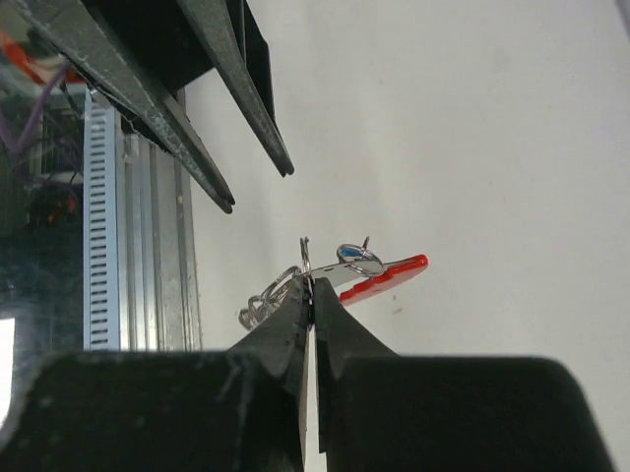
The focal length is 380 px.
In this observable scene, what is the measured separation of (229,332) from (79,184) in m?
0.27

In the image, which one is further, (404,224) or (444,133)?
(444,133)

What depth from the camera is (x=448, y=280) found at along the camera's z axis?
482 millimetres

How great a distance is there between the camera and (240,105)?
128mm

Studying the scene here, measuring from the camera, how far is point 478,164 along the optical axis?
0.53 m

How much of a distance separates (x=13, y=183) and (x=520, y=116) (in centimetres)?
68.2

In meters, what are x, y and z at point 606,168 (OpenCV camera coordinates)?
(0.419, -0.101, 0.546)

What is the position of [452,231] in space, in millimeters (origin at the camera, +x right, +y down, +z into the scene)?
(177, -9, 499)

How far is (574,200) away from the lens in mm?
528

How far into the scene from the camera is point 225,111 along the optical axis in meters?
0.51

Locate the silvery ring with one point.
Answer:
(304, 254)

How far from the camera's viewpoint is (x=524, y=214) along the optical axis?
51.5 centimetres

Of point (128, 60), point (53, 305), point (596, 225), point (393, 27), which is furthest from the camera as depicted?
point (393, 27)

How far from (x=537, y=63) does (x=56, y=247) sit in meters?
0.72

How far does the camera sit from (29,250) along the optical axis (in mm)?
445

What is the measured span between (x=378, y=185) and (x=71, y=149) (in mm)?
396

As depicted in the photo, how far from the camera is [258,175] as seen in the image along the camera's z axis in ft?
1.62

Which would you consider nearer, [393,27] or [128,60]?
[128,60]
